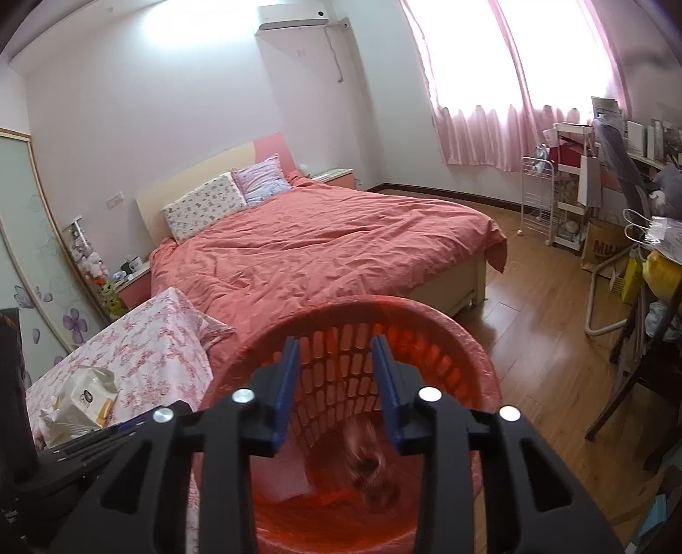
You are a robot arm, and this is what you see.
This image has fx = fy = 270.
In this picture, how far from the camera is the point at 511,316? Round it. I'd say 1.1m.
What's the depth of the bin located at 352,389 in this frame? Round it. It's about 0.4m away.
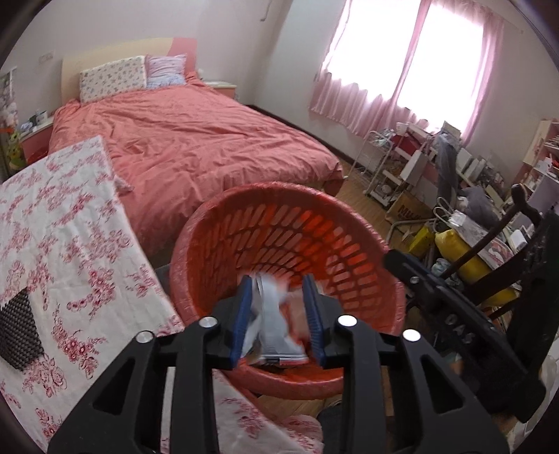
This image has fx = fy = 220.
In this picture, how far from the camera is the point at 121,172? Round it. I'd say 0.6m.
What's the depth of the point at 387,218 in this frame? Round it. It's about 1.7m away.
